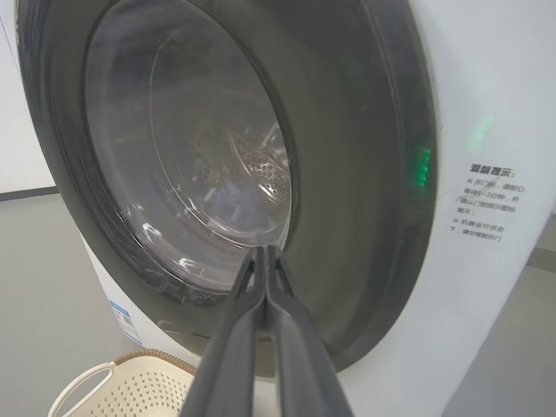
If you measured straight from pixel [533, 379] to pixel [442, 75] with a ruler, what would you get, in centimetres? I'd say 70.5cm.
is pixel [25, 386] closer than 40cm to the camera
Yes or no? No
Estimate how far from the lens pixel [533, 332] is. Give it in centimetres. Close to 65.6cm.
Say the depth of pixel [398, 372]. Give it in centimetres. Roughly 22.6cm.
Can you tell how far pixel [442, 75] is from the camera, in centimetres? It's roughly 13.7cm from the lens.
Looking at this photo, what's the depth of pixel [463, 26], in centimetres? Looks like 12.7cm.
